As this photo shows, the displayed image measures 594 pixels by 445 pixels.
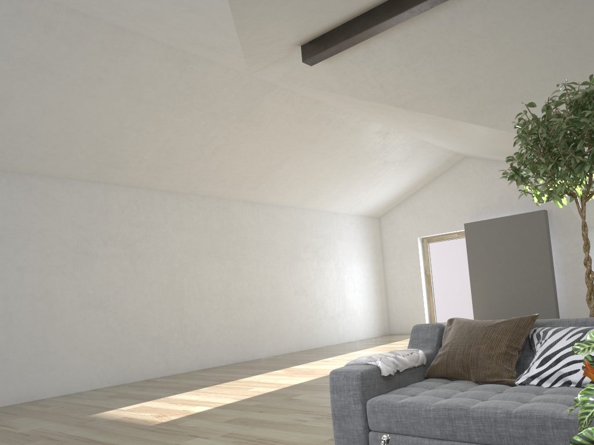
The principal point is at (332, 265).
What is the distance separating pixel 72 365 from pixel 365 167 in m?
5.86

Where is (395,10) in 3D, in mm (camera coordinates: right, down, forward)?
(585, -2384, 4807)

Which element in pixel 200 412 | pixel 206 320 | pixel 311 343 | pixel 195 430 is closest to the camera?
pixel 195 430

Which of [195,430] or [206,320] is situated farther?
[206,320]

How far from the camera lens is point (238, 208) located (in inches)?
352

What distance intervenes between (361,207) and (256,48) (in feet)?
21.1

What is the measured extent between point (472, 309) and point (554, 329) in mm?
8742

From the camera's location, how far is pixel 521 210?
10132 mm

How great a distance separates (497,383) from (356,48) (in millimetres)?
4255

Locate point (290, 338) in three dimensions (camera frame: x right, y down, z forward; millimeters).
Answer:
(-776, 1357, 9568)

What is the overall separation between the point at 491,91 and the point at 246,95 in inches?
118

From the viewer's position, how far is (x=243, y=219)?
29.5 feet

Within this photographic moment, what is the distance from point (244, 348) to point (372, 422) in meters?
6.58

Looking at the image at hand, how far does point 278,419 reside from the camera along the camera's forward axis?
13.1ft

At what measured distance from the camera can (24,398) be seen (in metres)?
6.07

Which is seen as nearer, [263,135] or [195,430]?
[195,430]

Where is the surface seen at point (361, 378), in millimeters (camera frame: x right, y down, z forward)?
(134, 535, 2424)

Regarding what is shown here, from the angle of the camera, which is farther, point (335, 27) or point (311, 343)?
point (311, 343)

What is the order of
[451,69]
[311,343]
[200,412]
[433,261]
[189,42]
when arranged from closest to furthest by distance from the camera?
[200,412] → [189,42] → [451,69] → [311,343] → [433,261]

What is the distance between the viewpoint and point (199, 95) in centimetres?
624

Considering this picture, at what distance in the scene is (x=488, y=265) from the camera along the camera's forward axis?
33.6ft

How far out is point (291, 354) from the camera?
9.22m

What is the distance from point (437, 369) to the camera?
2.76 m
